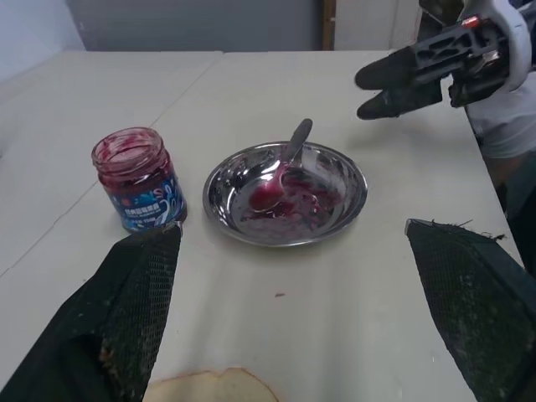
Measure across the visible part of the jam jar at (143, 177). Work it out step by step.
True size ~ 5.1 cm
Opposite edges: (107, 190), (172, 168)
Apparent size = sqrt((172 - 107)**2 + (190 - 168)**2) = 69 px
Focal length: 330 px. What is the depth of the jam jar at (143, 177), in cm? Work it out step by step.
Depth = focal length * true size / apparent size = 330 * 5.1 / 69 = 24.4 cm
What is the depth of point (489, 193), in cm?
28.9
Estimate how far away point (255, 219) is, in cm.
28.3
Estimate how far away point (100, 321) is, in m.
0.058
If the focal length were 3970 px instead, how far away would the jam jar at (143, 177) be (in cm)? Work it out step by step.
Depth = focal length * true size / apparent size = 3970 * 5.1 / 69 = 293.4 cm
